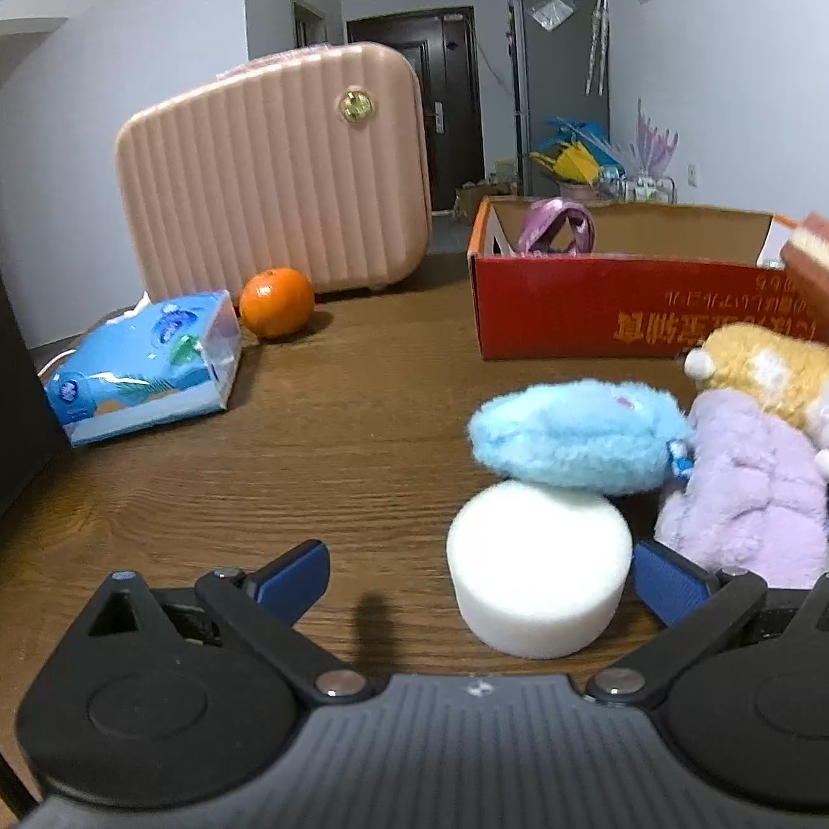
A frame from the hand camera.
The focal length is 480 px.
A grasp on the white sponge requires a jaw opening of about 55 mm.
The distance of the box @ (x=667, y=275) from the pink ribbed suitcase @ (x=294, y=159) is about 312 mm.
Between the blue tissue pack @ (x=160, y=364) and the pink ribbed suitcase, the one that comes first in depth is the blue tissue pack.
